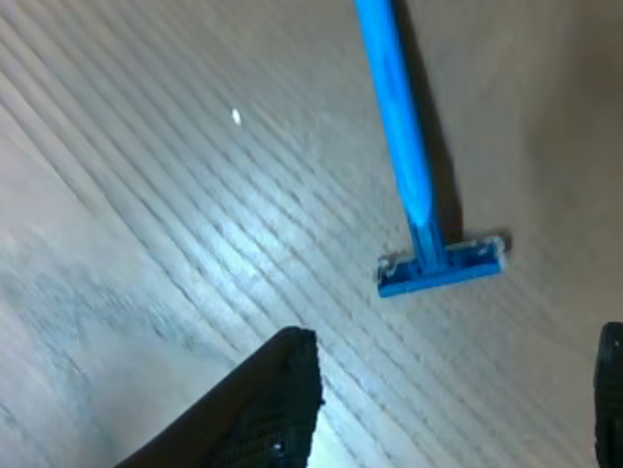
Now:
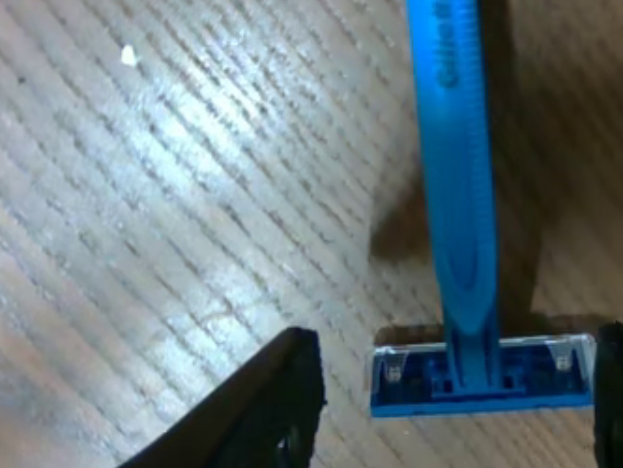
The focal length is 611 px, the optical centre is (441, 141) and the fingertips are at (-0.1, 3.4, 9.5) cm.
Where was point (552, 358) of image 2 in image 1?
[477, 250]
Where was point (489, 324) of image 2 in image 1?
[432, 220]
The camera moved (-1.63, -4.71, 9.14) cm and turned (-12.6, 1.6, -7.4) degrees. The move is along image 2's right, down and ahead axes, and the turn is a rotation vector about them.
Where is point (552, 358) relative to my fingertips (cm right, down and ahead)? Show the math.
In image 1: (477, 250)
Lens distortion: small
With the camera's turn undone = (477, 250) rotated by (12.6, -1.6, 7.4) degrees = (454, 117)
Shift in y = 117 - 358 = -241 px
Pixels from centre = 117 - 141 = -24 px
Depth = (focal length × move down - pixels from centre × move ahead) / shift = (611 × (-4.71) - (-24) × 9.14) / (-241) = (-2877.81 - (-219.36)) / (-241) = -2658.45 / (-241) = 11.0 cm
Right of the camera = (x - centre x) × depth / focal length = (552 - 441) × 11.0 / 611 = 2.0 cm
Down from the camera = (y - centre y) × depth / focal length = (358 - 141) × 11.0 / 611 = 3.9 cm
From the fingertips = (right, down, depth) - fingertips = (2.0, 3.9, 11.0) - (-0.1, 3.4, 9.5) = (2.1, 0.5, 1.5) cm
Between the fingers? maybe
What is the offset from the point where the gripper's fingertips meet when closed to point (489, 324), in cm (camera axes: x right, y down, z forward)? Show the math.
In image 1: (432, 220)
Lens distortion: small
With the camera's turn undone = (432, 220) rotated by (12.6, -1.6, 7.4) degrees = (414, 82)
Shift in y = 82 - 324 = -242 px
Pixels from centre = 82 - 141 = -59 px
Depth = (focal length × move down - pixels from centre × move ahead) / shift = (611 × (-4.71) - (-59) × 9.14) / (-242) = (-2877.81 - (-539.26)) / (-242) = -2338.55 / (-242) = 9.7 cm
Right of the camera = (x - centre x) × depth / focal length = (489 - 441) × 9.7 / 611 = 0.8 cm
Down from the camera = (y - centre y) × depth / focal length = (324 - 141) × 9.7 / 611 = 2.9 cm
From the fingertips = (right, down, depth) - fingertips = (0.8, 2.9, 9.7) - (-0.1, 3.4, 9.5) = (0.9, -0.5, 0.2) cm
Between the fingers? yes
